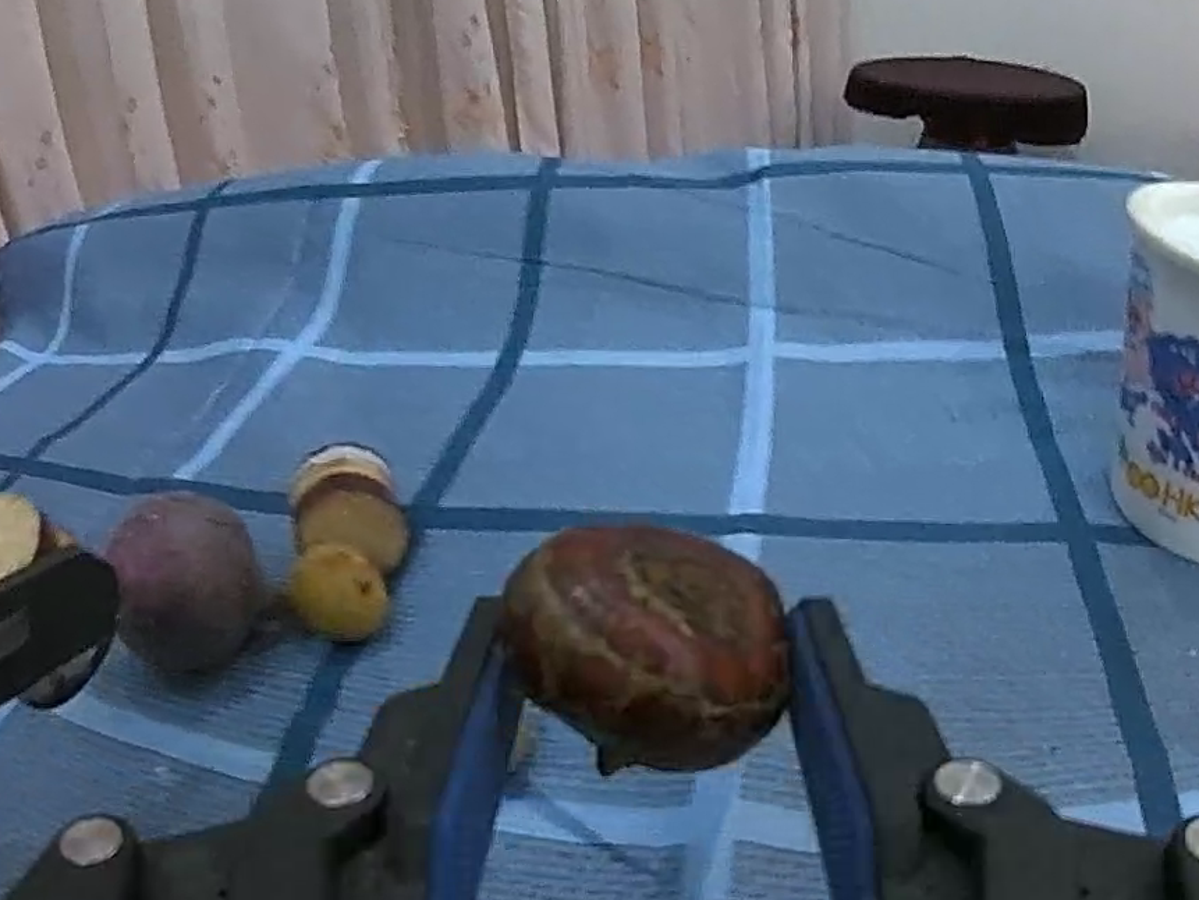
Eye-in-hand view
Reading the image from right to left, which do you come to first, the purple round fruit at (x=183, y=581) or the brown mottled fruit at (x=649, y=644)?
The brown mottled fruit.
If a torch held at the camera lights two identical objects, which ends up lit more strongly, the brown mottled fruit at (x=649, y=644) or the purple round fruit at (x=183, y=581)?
The brown mottled fruit.
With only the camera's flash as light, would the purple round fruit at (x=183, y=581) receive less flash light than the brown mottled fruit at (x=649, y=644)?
Yes.
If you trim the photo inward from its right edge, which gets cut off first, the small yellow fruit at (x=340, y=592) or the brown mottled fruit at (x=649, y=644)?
The brown mottled fruit.
